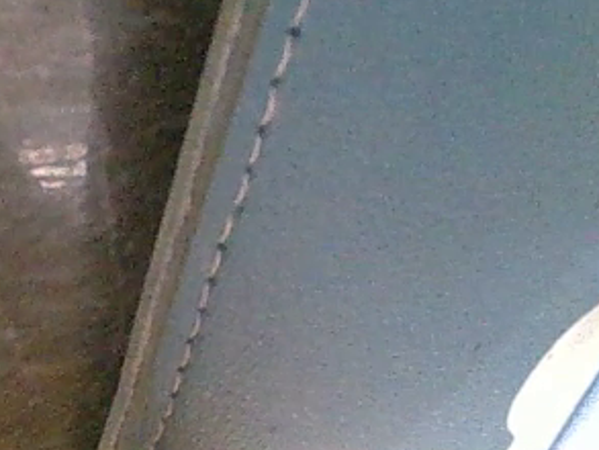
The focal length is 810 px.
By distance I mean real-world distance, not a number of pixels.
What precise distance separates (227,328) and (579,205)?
0.041 m

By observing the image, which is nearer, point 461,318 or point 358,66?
point 358,66

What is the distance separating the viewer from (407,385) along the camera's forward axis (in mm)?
89

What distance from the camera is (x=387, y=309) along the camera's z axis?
78 millimetres

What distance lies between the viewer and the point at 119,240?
0.058 m

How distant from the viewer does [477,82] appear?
0.067 m

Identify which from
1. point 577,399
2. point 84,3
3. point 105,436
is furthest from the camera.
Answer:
point 577,399

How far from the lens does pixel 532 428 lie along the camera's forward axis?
117 mm

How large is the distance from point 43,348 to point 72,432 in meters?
0.011

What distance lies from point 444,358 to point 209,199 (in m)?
0.043

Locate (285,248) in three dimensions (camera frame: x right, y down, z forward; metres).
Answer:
(-0.001, 0.002, 0.064)

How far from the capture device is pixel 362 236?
69 millimetres

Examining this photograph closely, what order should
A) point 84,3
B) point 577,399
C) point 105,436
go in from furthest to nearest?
point 577,399 → point 105,436 → point 84,3

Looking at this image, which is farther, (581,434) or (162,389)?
(581,434)

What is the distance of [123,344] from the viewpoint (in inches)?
2.52

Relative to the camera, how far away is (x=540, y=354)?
0.340ft

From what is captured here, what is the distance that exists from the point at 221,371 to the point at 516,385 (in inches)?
1.97

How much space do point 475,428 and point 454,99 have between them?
54 millimetres

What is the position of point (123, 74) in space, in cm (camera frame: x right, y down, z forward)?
(-1.1, -0.9, 5.1)

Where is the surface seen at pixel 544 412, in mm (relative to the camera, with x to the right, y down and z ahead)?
(34, 26, 116)

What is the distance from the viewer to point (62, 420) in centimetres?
6.4

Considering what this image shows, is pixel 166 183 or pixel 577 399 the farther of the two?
pixel 577 399

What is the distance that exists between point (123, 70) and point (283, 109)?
0.012 m
